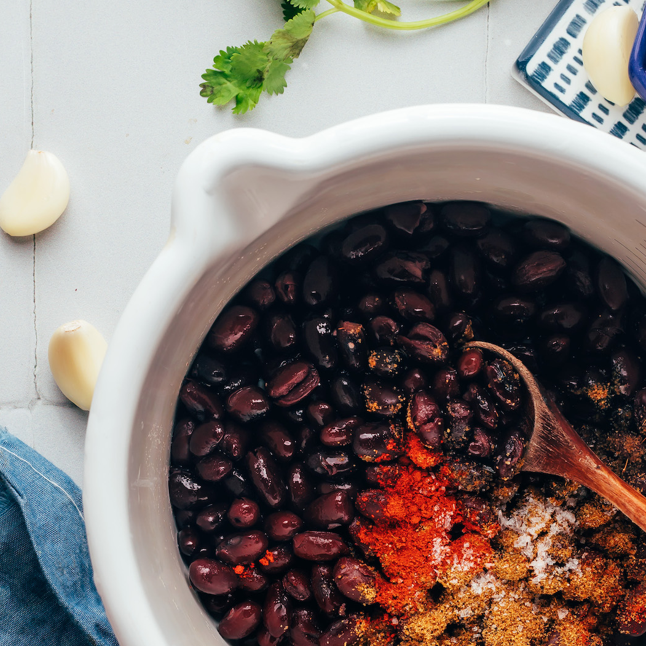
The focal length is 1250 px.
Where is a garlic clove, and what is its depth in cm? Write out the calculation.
Position in the image: (611, 51)
Opposite edges: (611, 7), (611, 100)
Span in pixels = 100 − 7 = 93 px
Actual span ≈ 2.5 cm
Depth = focal length × actual span ÷ span in pixels = 1250 × 2.5 ÷ 93 = 33.6 cm
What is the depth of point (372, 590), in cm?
30.0
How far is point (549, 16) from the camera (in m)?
0.350
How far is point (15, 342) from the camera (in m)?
0.356
